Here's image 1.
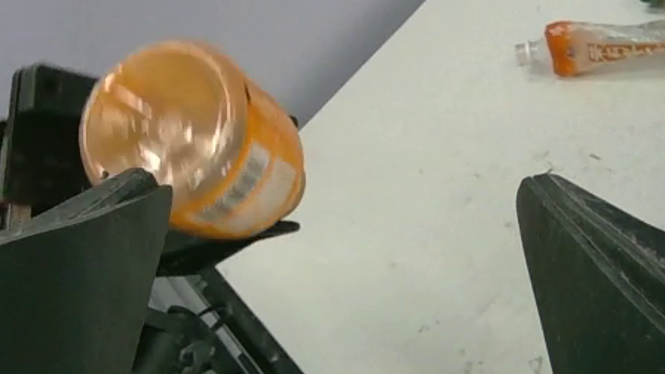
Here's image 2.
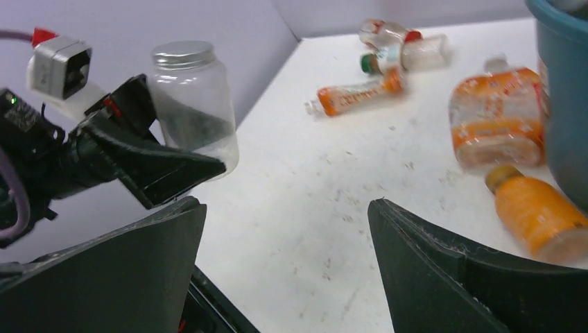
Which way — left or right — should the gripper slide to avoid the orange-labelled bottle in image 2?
Left
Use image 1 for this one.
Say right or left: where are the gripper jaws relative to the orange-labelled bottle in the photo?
Right
